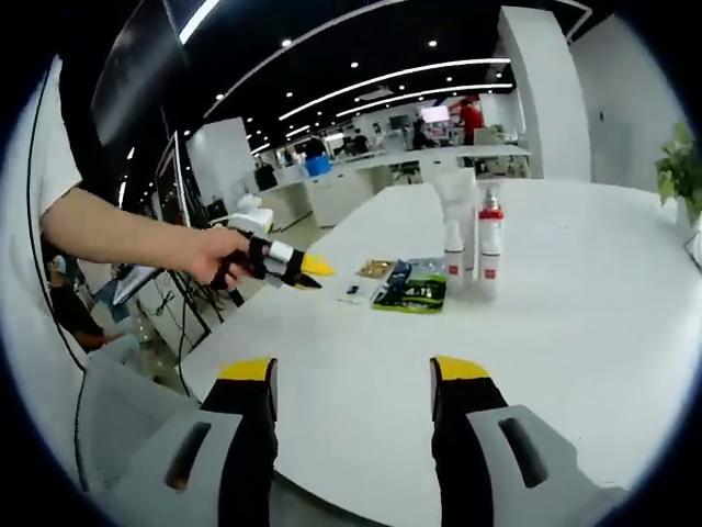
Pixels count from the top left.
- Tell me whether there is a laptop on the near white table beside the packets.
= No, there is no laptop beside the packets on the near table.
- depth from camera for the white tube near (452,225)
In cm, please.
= 29.9
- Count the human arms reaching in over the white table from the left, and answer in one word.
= One
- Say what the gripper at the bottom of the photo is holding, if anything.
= Nothing, it's empty.
